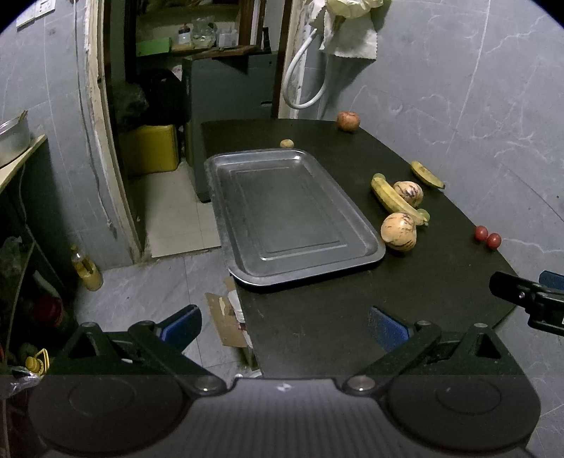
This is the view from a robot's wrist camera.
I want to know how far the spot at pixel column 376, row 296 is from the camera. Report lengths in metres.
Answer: around 0.291 metres
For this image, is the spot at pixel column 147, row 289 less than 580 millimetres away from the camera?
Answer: no
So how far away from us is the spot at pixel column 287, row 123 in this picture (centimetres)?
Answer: around 67.1 centimetres
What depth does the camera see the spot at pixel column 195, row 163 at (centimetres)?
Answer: around 137.3 centimetres
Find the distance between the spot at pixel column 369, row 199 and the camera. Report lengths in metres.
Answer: around 0.438 metres
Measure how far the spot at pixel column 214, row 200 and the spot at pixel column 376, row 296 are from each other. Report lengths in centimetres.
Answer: around 25.0 centimetres
